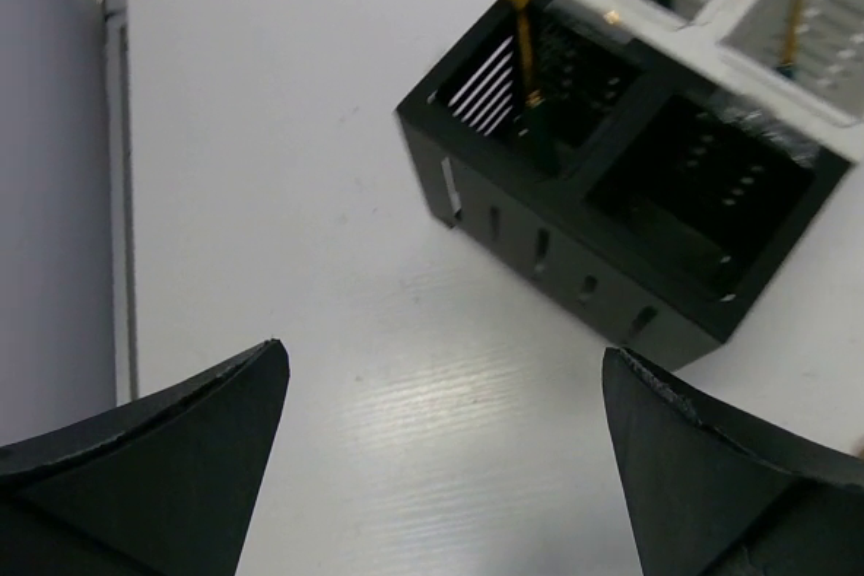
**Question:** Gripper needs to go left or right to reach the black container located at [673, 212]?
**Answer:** Pretty sure it's right.

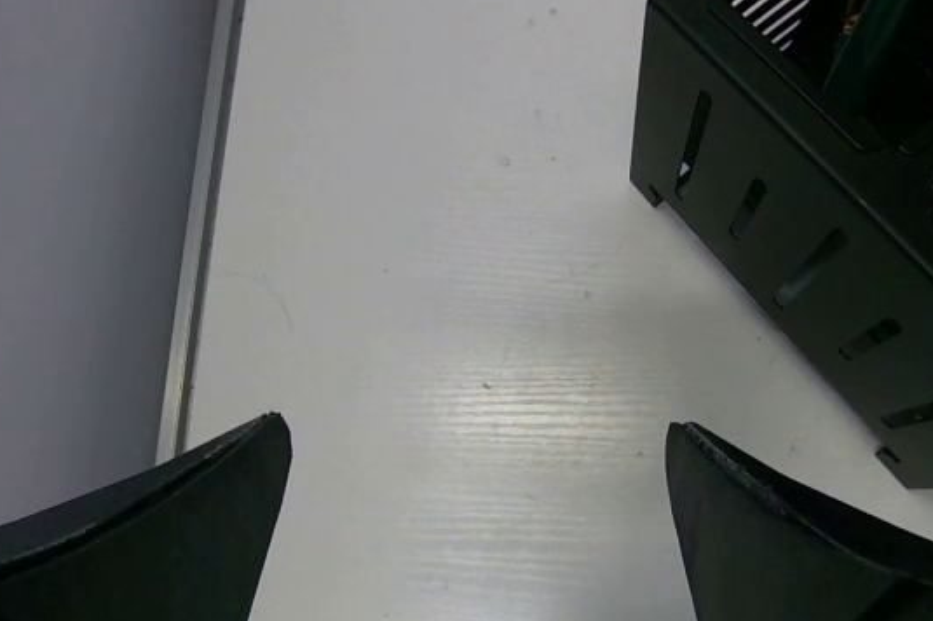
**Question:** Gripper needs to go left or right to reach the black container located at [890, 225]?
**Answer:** Pretty sure it's right.

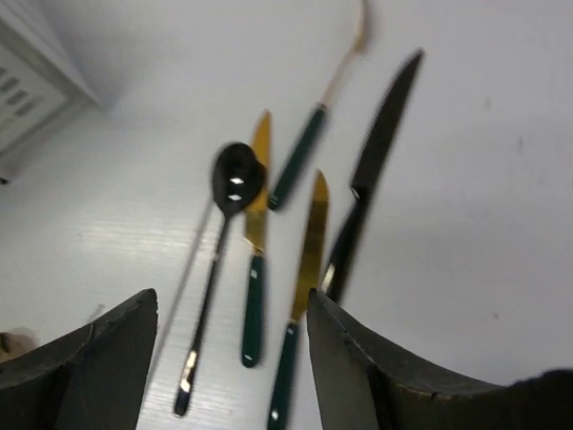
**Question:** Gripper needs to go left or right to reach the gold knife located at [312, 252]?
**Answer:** Pretty sure it's right.

